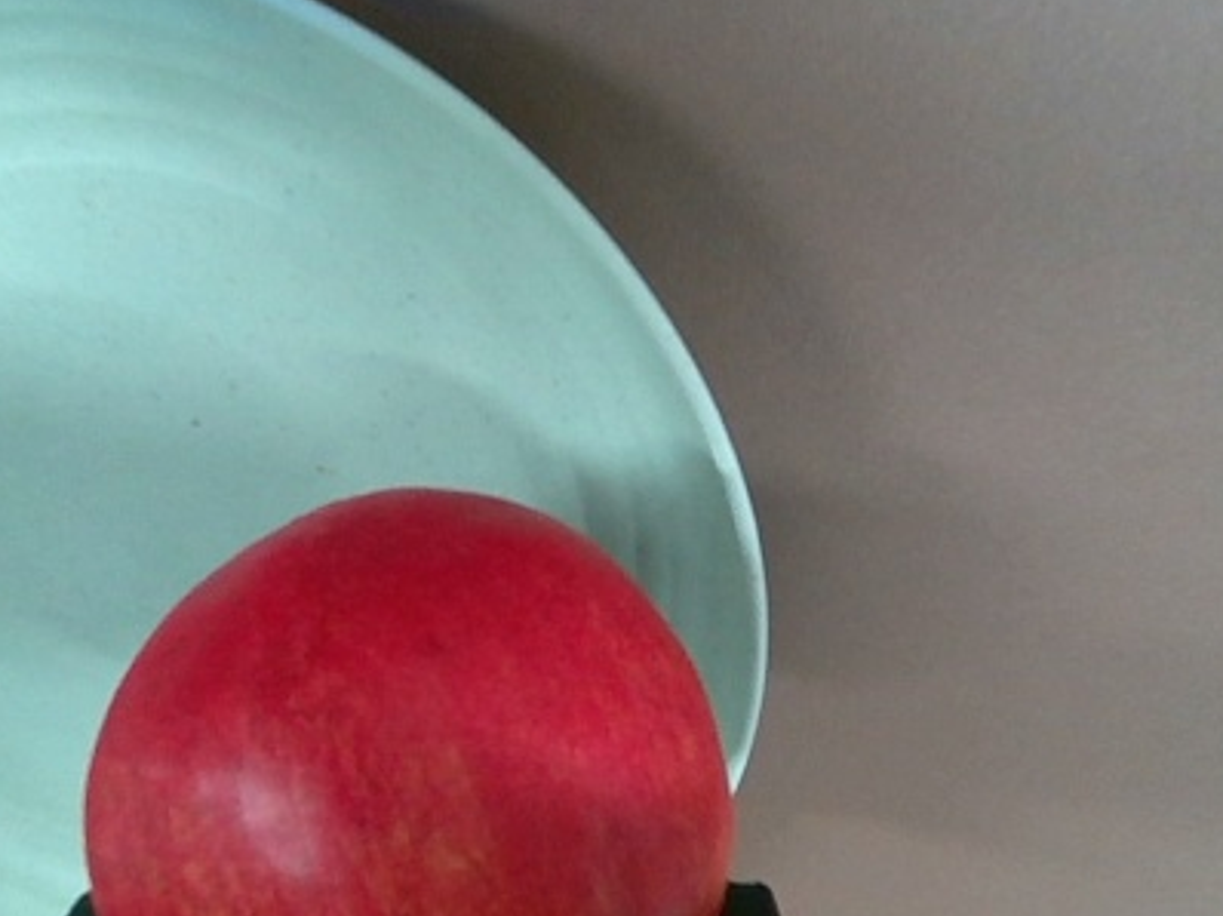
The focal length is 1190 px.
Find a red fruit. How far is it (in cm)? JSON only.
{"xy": [410, 806], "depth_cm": 11.0}
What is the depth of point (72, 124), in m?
0.178
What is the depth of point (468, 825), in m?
0.111
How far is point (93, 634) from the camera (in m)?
0.231
